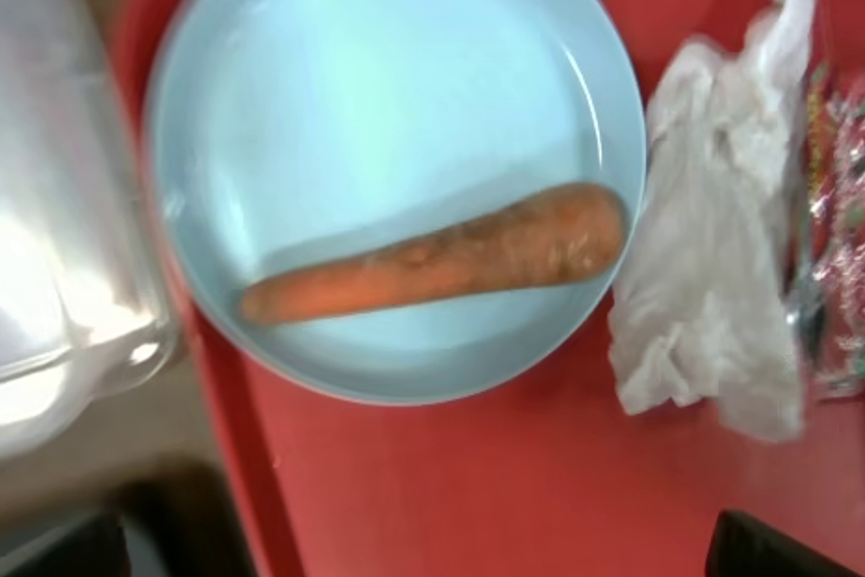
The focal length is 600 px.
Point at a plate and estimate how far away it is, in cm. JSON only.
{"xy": [366, 114], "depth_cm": 23.7}
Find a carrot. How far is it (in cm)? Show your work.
Position in the image: (546, 242)
Edges: (288, 322), (620, 216)
Apparent size = sqrt((620 - 288)**2 + (322 - 216)**2) = 349 px
Real size ~ 13.0 cm
Depth = focal length * real size / apparent size = 600 * 13.0 / 349 = 22.3 cm
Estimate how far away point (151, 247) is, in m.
0.234
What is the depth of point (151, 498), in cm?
25.4
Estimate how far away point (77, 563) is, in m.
0.082
